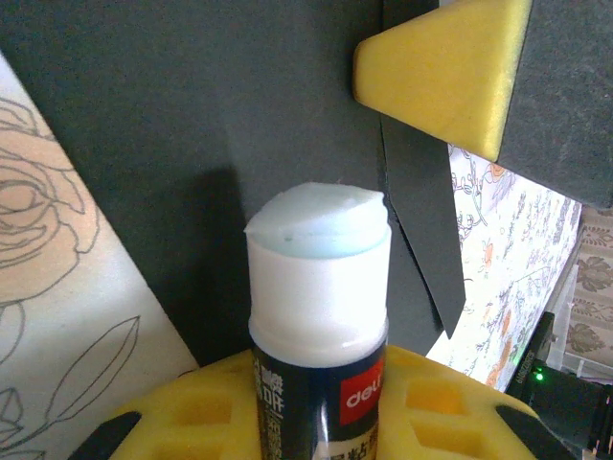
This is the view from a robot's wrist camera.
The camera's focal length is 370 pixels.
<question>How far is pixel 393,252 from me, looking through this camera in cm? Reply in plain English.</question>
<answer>Approximately 13.5 centimeters.</answer>
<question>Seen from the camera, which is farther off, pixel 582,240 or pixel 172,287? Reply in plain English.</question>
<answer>Probably pixel 582,240.</answer>
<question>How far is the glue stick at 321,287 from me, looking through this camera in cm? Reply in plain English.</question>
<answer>Depth: 5.5 centimeters.</answer>
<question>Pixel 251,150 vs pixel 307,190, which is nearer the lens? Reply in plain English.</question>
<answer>Pretty sure it's pixel 307,190.</answer>
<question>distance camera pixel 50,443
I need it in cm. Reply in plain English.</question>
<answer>6.2 centimeters, roughly.</answer>
